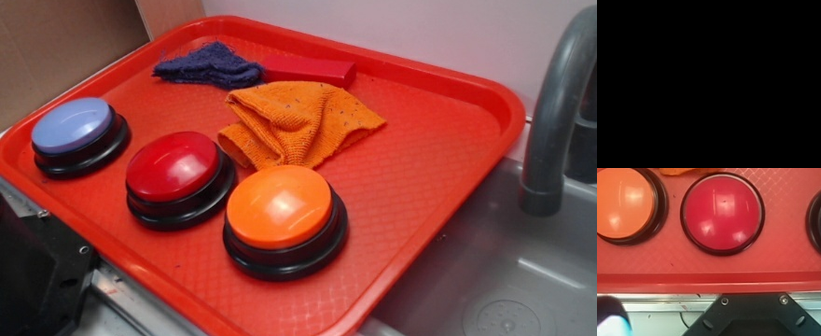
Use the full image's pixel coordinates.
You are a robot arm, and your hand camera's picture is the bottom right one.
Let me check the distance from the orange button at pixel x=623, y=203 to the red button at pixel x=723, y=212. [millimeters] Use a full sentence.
distance from the orange button at pixel x=623, y=203 to the red button at pixel x=723, y=212 is roughly 101 mm
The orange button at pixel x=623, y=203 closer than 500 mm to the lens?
Yes
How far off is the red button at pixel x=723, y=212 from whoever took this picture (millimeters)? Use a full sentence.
The photo places the red button at pixel x=723, y=212 at a depth of 270 mm.
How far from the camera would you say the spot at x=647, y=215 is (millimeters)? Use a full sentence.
Judging by eye, the spot at x=647, y=215 is 278 mm from the camera.
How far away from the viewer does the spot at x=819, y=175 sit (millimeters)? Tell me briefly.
The spot at x=819, y=175 sits 283 mm from the camera.
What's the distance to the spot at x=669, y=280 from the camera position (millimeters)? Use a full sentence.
The distance between the lens and the spot at x=669, y=280 is 303 mm.
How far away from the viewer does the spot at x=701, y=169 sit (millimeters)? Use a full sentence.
Seen from the camera, the spot at x=701, y=169 lies at a depth of 289 mm.
